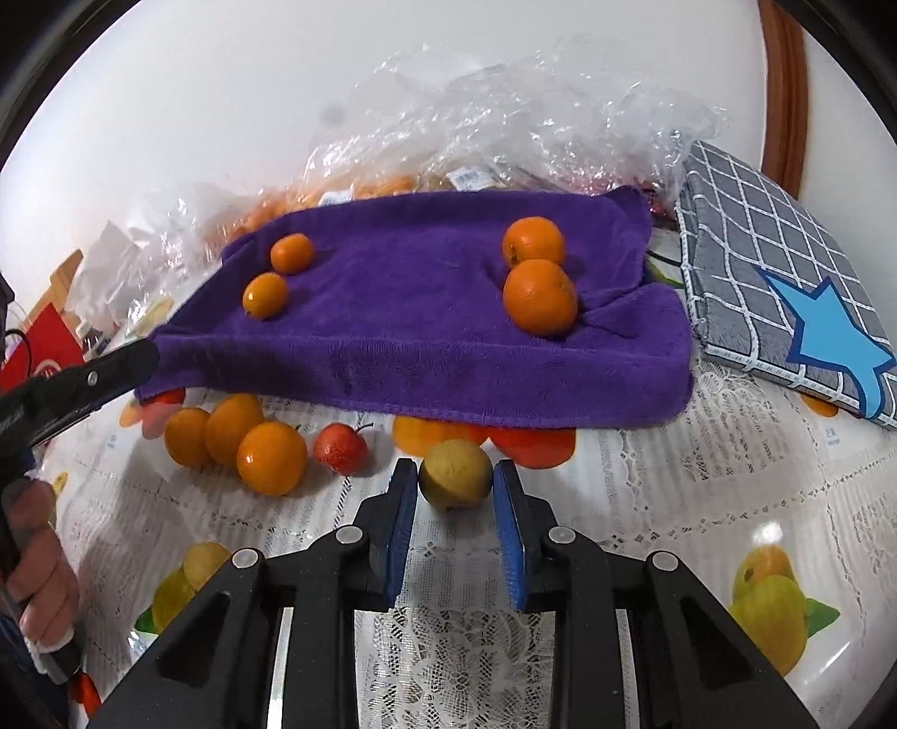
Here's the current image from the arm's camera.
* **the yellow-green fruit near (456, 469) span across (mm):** 24
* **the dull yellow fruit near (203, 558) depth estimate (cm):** 10
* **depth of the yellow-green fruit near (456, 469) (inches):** 4
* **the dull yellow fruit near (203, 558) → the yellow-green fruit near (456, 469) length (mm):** 112
